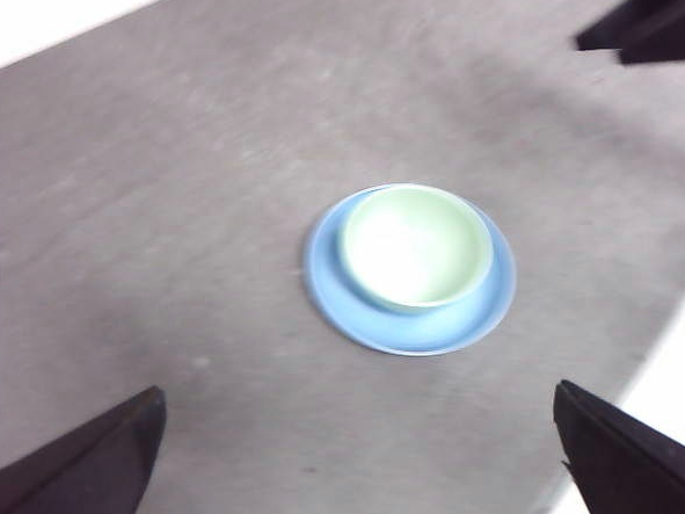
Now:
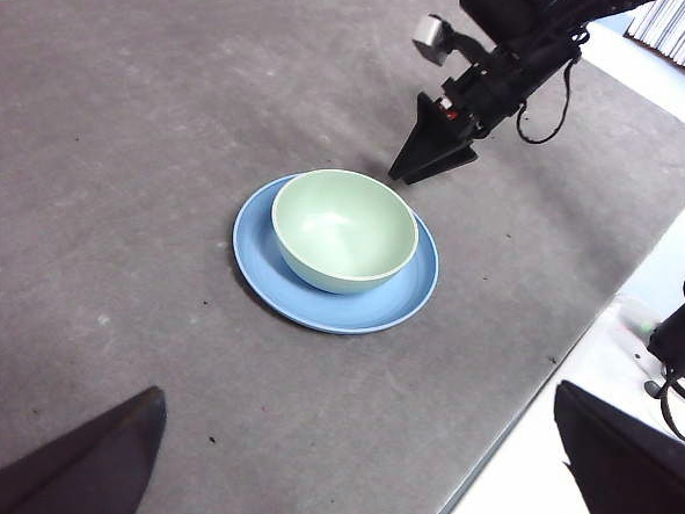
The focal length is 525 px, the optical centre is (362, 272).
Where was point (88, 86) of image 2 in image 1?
[157, 122]
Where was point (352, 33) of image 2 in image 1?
[404, 11]
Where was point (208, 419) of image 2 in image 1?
[304, 450]
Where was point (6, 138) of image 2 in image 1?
[93, 190]
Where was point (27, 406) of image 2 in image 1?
hidden
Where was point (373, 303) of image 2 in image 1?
[449, 318]
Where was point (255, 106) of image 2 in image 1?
[314, 116]
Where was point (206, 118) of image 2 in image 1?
[269, 138]
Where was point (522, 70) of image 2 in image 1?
moved
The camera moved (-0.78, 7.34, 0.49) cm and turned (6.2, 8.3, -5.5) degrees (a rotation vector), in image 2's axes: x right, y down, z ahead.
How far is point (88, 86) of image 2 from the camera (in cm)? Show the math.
In image 1: (157, 122)
Lens distortion: small
With the camera's turn undone = (157, 122) rotated by (-6.2, -8.3, 5.5) degrees = (84, 151)
Shift in y = 151 - 86 = 65 px
Pixels from centre = 151 - 272 = -121 px
Depth = (focal length · move down - pixels from centre · move ahead) / shift = (525 · 7.34 - (-121) · 0.49) / 65 = (3853.5 - (-59.29)) / 65 = 3912.79 / 65 = 60.2 cm
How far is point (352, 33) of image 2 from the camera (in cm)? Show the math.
In image 1: (404, 11)
Lens distortion: small
With the camera's turn undone = (404, 11) rotated by (-6.2, -8.3, 5.5) degrees = (349, 81)
Shift in y = 81 - 33 = 48 px
Pixels from centre = 81 - 272 = -191 px
Depth = (focal length · move down - pixels from centre · move ahead) / shift = (525 · 7.34 - (-191) · 0.49) / 48 = (3853.5 - (-93.59)) / 48 = 3947.09 / 48 = 82.2 cm
